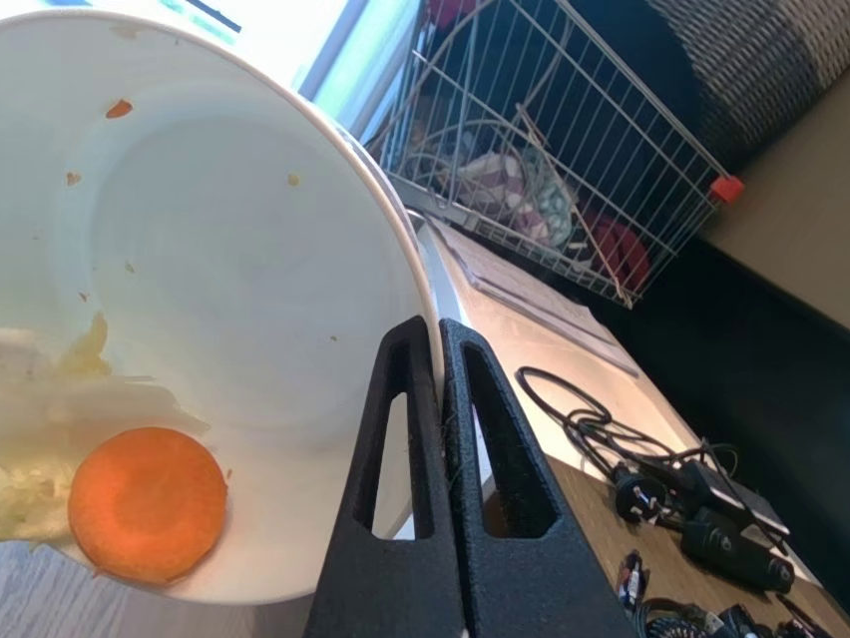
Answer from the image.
Input: The round carrot slice: how wide, in cm? No need to be exact. Don't use digits.
Output: four centimetres
